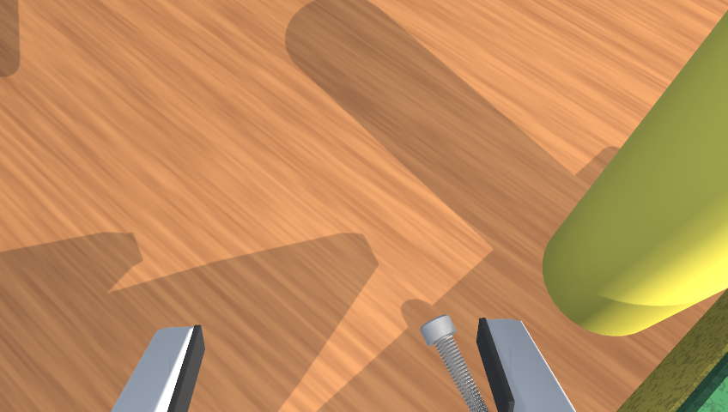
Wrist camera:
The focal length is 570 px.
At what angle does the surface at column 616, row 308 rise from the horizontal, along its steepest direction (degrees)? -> 90
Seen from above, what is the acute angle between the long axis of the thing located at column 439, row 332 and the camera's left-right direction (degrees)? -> 65
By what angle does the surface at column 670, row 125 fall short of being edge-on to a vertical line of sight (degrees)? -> 0
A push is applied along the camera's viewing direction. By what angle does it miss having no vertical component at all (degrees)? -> 66
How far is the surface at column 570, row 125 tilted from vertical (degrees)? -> 90
